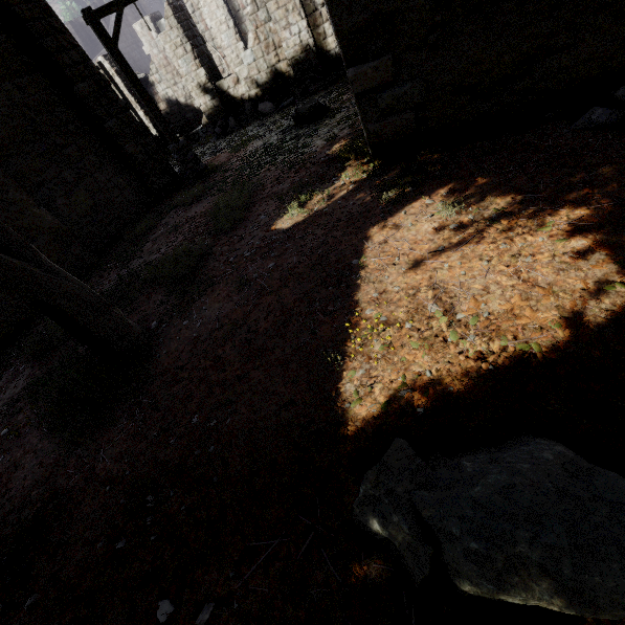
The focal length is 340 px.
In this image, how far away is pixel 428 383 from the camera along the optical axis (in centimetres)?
262

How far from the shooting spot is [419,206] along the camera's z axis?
14.3 ft

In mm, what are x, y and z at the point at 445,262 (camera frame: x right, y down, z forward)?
(1406, -533, 3499)

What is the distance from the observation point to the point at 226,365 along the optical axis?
151 inches

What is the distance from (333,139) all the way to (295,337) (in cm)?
663

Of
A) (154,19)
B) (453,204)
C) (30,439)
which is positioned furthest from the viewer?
(154,19)

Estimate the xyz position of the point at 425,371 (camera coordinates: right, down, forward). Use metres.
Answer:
(0.91, 0.47, 2.69)

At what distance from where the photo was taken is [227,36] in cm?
1841

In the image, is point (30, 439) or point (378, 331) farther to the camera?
point (30, 439)

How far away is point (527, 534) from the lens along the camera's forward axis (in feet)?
4.82

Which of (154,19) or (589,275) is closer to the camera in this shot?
(589,275)

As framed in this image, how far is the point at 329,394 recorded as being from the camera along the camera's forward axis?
2909mm

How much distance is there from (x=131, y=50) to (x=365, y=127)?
4518 cm

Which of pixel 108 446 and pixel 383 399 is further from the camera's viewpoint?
pixel 108 446

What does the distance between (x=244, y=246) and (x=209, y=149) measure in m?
11.4

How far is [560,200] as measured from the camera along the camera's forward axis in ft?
11.2

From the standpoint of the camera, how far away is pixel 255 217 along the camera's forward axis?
6.73m

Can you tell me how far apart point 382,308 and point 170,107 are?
1022 inches

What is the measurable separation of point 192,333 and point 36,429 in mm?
2369

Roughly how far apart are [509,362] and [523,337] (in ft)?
0.86

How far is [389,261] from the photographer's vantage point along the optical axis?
3.90m

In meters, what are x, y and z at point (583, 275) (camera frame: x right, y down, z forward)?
(2.24, -0.30, 2.72)

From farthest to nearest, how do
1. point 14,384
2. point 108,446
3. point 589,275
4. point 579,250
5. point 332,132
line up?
point 332,132, point 14,384, point 108,446, point 579,250, point 589,275
